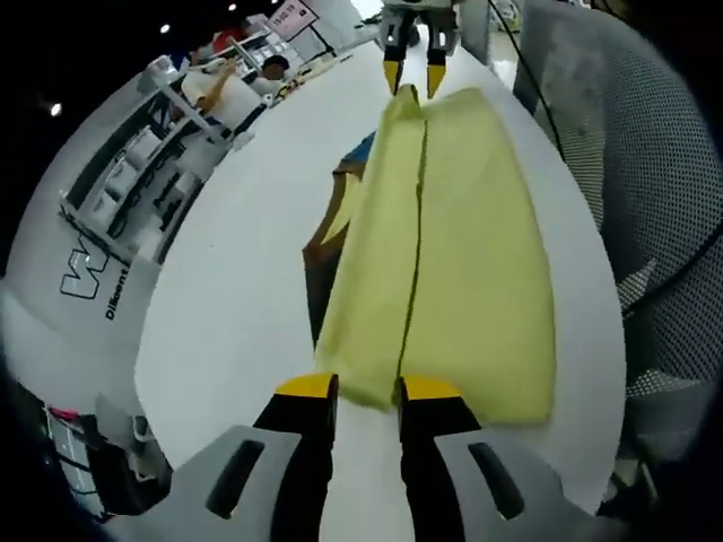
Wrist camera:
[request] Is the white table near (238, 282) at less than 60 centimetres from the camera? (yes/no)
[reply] yes
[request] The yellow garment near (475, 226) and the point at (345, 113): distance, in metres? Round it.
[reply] 0.39 metres
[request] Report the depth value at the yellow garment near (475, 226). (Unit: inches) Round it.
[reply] 7 inches
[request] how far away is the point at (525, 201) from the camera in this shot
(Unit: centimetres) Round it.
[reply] 15 centimetres
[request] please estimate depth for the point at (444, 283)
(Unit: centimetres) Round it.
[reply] 16 centimetres
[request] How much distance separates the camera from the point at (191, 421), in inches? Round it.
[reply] 9 inches
